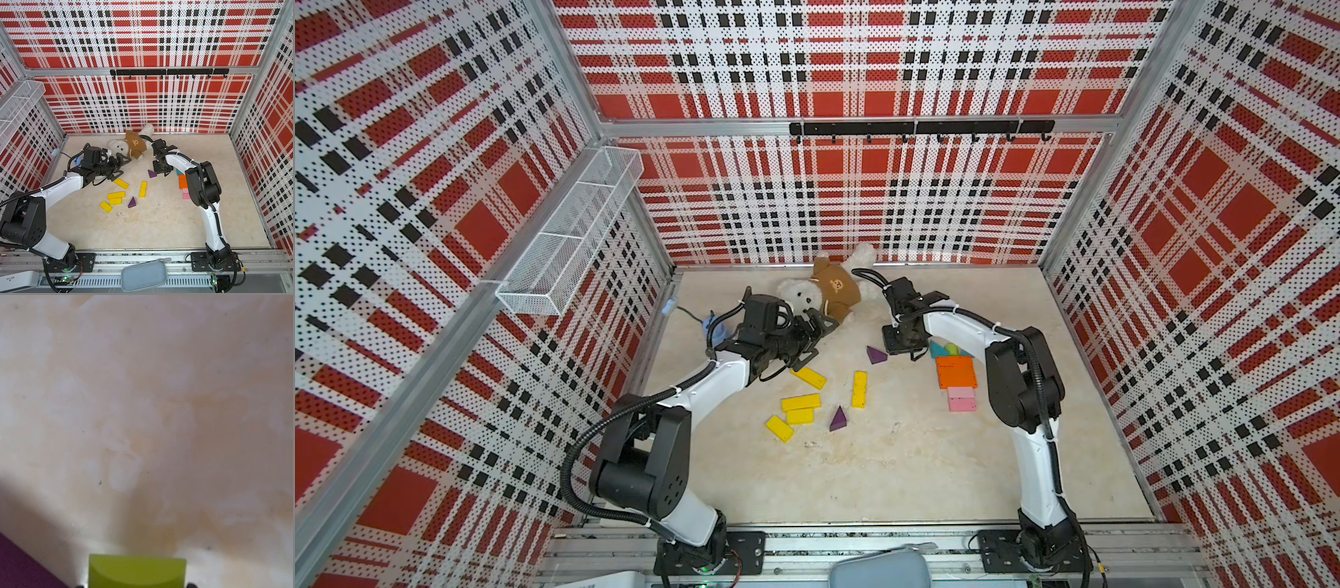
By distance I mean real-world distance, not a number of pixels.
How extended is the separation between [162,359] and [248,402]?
0.130 ft

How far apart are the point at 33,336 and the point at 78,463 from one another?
5.3 centimetres

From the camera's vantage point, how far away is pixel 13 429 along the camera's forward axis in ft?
0.36

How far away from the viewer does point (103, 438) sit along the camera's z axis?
0.367 feet

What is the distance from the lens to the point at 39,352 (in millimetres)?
108

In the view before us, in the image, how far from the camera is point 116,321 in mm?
108

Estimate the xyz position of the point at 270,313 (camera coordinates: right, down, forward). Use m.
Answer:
(0.049, -0.047, 0.111)

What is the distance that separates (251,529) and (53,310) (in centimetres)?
12.2

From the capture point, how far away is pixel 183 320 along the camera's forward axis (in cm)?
11.0

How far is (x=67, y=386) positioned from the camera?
109 mm

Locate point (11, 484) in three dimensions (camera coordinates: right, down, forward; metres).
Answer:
(-0.061, 0.018, 0.112)

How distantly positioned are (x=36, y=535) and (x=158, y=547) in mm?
56

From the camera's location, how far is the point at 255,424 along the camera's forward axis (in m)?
0.11

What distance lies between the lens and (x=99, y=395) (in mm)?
110

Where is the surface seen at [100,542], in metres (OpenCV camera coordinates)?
(-0.021, 0.043, 0.115)

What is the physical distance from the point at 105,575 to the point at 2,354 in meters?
0.09

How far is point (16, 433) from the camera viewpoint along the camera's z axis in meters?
0.11

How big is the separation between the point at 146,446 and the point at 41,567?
0.07 meters
